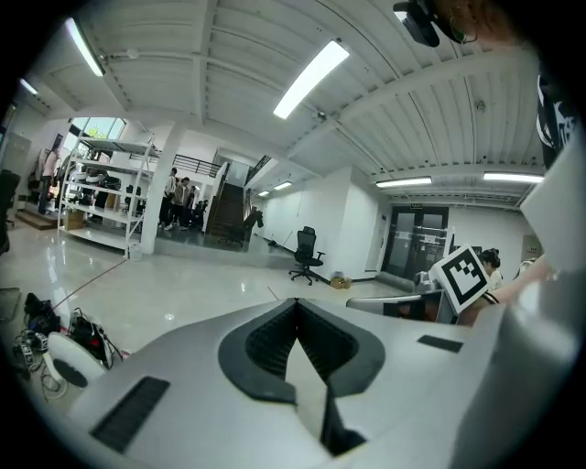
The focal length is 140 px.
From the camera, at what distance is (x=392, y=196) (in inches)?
150.09

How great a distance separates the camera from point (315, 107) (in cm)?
159.6

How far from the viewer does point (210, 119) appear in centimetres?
204.5

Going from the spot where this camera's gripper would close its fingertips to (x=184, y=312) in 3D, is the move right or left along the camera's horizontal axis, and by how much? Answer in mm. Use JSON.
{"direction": "left", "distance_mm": 1034}

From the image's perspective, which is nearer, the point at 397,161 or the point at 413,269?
the point at 397,161

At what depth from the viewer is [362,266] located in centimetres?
343.9

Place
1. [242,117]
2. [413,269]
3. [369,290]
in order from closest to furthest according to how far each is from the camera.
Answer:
[242,117] < [369,290] < [413,269]

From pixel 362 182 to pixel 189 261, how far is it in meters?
4.14

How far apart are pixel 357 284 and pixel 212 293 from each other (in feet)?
10.56

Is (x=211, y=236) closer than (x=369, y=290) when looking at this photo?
No

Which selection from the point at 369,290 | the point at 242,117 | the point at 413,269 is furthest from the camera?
the point at 413,269

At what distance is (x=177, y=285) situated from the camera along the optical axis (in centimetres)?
136.9

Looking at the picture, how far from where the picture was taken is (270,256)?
315.2 centimetres

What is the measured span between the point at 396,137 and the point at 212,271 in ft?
12.43

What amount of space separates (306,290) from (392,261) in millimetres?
3419

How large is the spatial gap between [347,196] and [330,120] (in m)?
1.58

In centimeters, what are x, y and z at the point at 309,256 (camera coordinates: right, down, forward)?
(34.8, 50.9, 301.8)

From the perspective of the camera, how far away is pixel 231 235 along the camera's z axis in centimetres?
356.9

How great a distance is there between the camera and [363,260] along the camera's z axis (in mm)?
3447

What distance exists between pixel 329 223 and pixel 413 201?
9.230 feet

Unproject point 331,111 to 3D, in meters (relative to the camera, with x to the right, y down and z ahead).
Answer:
(0.570, -1.820, 1.603)

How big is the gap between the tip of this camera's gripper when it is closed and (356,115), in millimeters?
2232

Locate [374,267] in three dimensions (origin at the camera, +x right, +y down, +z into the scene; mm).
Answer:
(2563, 1066, 3906)

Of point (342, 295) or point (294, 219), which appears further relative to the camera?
point (294, 219)

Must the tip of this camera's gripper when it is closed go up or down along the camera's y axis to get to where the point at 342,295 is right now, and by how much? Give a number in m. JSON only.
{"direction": "down", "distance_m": 1.098}

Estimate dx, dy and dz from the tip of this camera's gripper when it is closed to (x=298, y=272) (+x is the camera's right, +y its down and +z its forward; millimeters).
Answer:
(99, 824, 2960)

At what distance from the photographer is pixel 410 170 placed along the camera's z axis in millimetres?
2241
